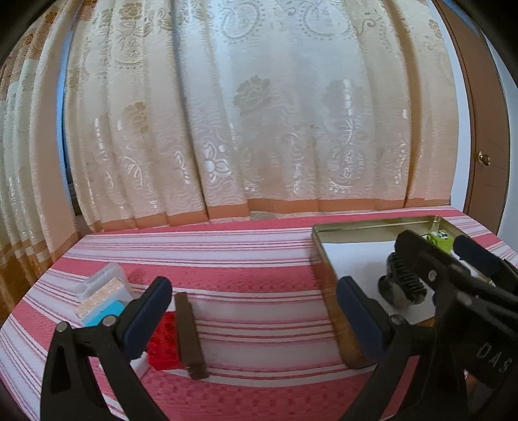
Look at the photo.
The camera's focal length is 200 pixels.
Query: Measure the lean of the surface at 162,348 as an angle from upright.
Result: 87 degrees
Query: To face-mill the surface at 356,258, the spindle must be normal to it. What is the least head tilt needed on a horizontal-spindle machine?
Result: 84 degrees
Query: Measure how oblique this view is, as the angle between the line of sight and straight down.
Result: 69 degrees
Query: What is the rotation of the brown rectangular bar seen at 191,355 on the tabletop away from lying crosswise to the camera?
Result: 67 degrees
